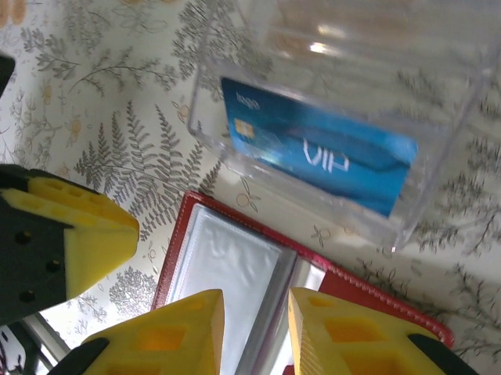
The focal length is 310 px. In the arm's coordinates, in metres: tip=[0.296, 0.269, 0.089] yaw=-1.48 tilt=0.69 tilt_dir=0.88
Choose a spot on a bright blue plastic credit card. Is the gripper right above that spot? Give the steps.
Bright blue plastic credit card: pixel (329, 156)
Spot straight below the gripper: (326, 259)
Gap right in the picture ≈ 0.011 m
Gap up in the picture ≈ 0.048 m
Picture right, in the arm's axes = (cos(yaw), sin(yaw)) = (cos(-1.48), sin(-1.48)) = (0.091, -0.996)
Picture up, in the arm's axes = (-sin(yaw), cos(yaw)) = (0.996, 0.091)
Move = gap right × picture right + gap up × picture up = 0.011 × (0.091, -0.996) + 0.048 × (0.996, 0.091) = (0.049, -0.007) m
Target = tip + move = (0.296, 0.269) + (0.049, -0.007) = (0.345, 0.262) m
Distance to move = √(0.049² + (-0.007)²) = 0.049 m
Lined up (within 0.02 m)? 0.049 ≥ 0.02, so no
